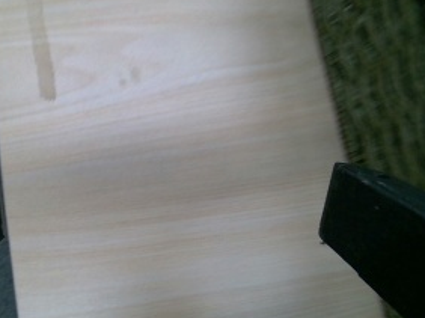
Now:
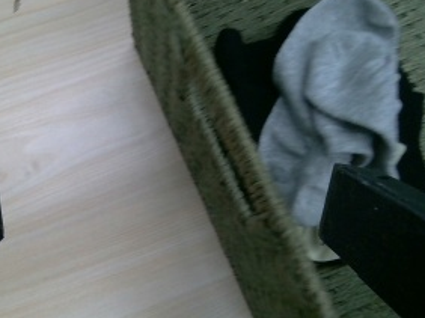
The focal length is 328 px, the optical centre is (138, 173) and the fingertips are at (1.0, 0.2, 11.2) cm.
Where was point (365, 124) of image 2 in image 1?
out of view
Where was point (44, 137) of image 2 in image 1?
[152, 40]
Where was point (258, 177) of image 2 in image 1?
out of view
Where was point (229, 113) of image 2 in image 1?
out of view
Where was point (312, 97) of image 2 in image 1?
out of view
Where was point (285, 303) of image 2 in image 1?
out of view
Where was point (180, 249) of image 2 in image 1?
[307, 221]
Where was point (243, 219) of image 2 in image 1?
out of view
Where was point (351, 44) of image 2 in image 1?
out of view
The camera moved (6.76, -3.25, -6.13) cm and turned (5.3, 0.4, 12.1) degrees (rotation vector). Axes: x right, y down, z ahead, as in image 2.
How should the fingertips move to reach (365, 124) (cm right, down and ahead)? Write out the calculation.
Match in image 1: out of view, so can't triangulate
Depth ≈ 17.4 cm
Right of the camera = (x − centre x) × depth ÷ focal length = (365 − 138) × 17.4 ÷ 328 = 12.0 cm
Down from the camera = (y − centre y) × depth ÷ focal length = (124 − 173) × 17.4 ÷ 328 = -2.6 cm
From the fingertips = (right, down, depth) − fingertips = (12.0, -2.6, 17.4) − (1.0, 0.2, 11.2) = (11.0, -2.8, 6.2) cm
Between the fingers? no
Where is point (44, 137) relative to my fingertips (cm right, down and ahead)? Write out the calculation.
Match in image 1: (152, 40)
Lens distortion: small
Corrected for the turn = (152, 40) rotated by (-5.3, -0.4, -12.1) degrees = (125, 74)
Parallax in x = 125 − 44 = 81 px
Pixels from centre = 125 − 138 = -13 px
Depth = (focal length × move right − pixels from centre × move ahead) ÷ parallax = (328 × 6.76 − (-13) × (-6.13)) ÷ 81 = (2217.28 − 79.69) ÷ 81 = 2137.59 ÷ 81 = 26.4 cm
Right of the camera = (x − centre x) × depth ÷ focal length = (44 − 138) × 26.4 ÷ 328 = -7.6 cm
Down from the camera = (y − centre y) × depth ÷ focal length = (137 − 173) × 26.4 ÷ 328 = -2.9 cm
From the fingertips = (right, down, depth) − fingertips = (-7.6, -2.9, 26.4) − (1.0, 0.2, 11.2) = (-8.6, -3.1, 15.2) cm
Between the fingers? no
